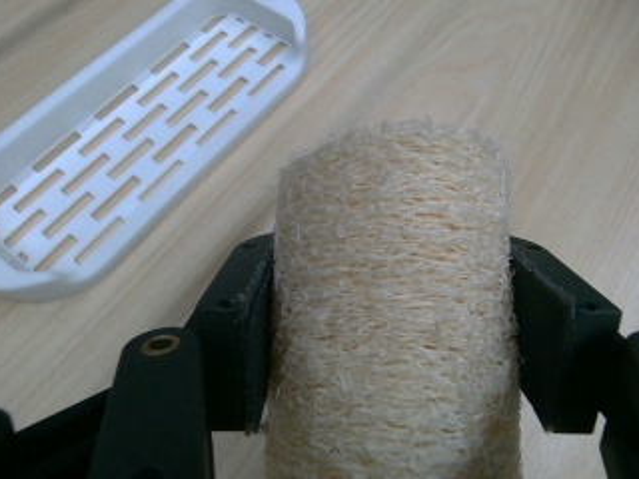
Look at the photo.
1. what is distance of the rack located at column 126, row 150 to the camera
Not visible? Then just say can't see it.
18.1 cm
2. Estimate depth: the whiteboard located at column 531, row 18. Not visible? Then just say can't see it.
can't see it
